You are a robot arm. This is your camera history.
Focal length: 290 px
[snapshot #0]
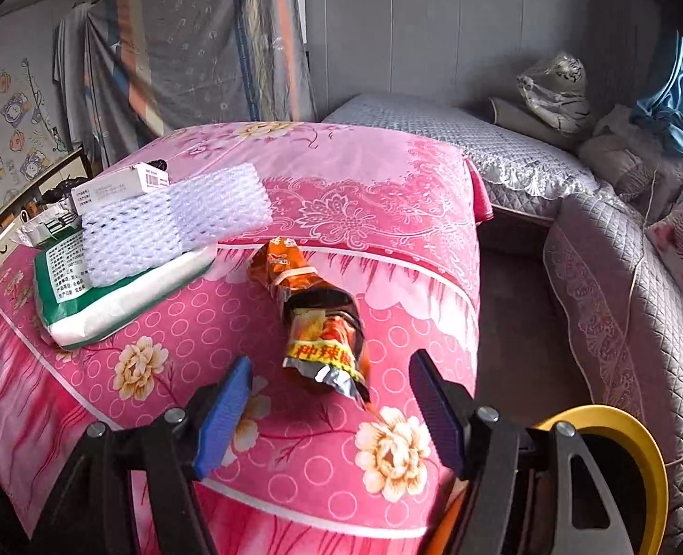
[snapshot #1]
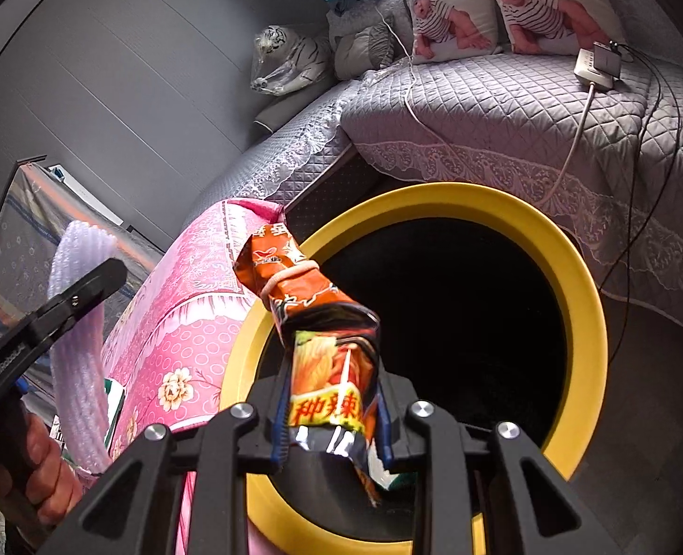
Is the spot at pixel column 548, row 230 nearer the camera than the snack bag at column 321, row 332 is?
No

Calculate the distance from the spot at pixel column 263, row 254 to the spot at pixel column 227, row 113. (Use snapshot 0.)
Approx. 1.49 meters

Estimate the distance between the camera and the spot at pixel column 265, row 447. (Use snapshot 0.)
Approx. 0.12 meters

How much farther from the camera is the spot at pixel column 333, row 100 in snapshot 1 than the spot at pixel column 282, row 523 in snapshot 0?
1.09 meters

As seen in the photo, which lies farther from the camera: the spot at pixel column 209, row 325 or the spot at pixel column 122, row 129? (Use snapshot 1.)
The spot at pixel column 122, row 129

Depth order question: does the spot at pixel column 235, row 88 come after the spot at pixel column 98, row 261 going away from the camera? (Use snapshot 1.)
Yes

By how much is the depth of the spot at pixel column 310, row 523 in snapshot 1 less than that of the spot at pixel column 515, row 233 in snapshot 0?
0.82 meters

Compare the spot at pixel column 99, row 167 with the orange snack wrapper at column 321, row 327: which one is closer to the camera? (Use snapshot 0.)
The orange snack wrapper at column 321, row 327

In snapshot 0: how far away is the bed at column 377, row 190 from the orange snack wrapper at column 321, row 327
Approx. 0.22 meters

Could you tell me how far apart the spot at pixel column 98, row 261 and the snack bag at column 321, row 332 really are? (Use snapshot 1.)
Approx. 0.14 meters

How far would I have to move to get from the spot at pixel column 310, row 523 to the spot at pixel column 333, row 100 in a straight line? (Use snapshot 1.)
Approx. 1.44 meters

